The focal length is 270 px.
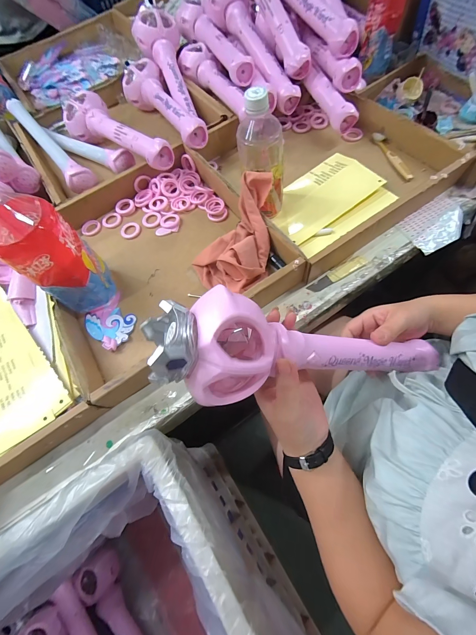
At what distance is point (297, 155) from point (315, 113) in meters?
0.130

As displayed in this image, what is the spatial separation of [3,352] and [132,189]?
1.188ft

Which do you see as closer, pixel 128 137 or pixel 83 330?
pixel 83 330

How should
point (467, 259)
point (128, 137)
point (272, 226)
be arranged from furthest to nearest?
point (467, 259) → point (128, 137) → point (272, 226)

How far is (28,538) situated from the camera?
0.989 ft

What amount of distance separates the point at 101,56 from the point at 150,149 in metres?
0.589

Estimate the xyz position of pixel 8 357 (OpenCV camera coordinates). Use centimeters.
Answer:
(-32.8, 5.8, 38.9)

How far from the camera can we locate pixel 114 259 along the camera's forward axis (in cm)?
49.6

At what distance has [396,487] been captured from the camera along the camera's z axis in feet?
0.728

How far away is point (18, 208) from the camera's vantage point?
0.316 m

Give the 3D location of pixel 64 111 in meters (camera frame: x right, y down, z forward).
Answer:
(-0.383, -0.455, 0.603)

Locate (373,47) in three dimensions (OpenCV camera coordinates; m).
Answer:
(0.263, -0.524, 0.529)

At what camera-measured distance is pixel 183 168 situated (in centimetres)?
55.5

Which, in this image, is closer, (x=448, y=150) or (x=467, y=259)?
(x=448, y=150)

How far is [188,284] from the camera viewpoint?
0.458m

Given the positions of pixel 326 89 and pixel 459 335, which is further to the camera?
pixel 326 89

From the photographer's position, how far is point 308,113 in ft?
1.961

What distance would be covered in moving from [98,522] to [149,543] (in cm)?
41.7

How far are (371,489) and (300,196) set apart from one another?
17.80 inches

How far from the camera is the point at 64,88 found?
723 millimetres

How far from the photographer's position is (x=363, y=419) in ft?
1.089

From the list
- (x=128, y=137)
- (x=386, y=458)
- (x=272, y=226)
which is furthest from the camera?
(x=128, y=137)

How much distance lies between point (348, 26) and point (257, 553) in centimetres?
95.9
